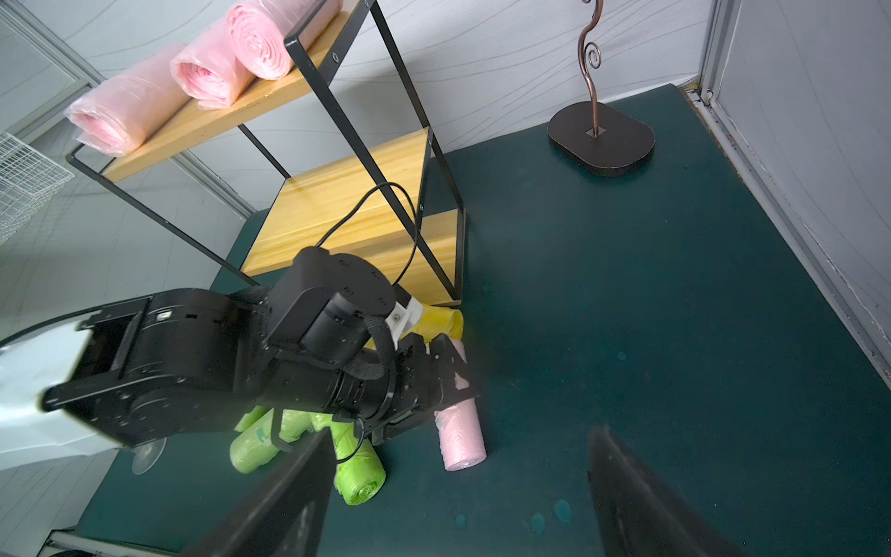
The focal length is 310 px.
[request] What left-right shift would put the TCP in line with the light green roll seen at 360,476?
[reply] 115 mm left
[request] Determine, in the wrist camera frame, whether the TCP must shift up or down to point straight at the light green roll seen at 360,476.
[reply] down
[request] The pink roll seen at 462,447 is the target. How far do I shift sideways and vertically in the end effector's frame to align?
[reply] 7 mm right and 233 mm down
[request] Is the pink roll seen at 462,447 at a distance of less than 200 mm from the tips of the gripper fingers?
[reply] no
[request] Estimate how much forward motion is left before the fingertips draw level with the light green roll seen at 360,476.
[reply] 171 mm
